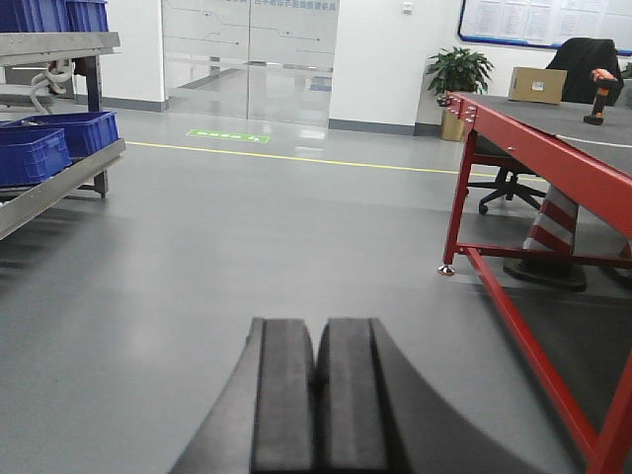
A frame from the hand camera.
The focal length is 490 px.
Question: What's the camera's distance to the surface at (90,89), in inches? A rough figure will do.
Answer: about 104 in

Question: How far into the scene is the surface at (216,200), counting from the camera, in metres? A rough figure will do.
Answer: about 2.99 m

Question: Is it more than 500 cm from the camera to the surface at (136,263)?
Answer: no

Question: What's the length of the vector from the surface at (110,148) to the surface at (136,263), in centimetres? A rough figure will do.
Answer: about 72 cm

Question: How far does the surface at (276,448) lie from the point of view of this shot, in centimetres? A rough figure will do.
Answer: about 8 cm

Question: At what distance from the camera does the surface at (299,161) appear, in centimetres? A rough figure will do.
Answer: about 400 cm

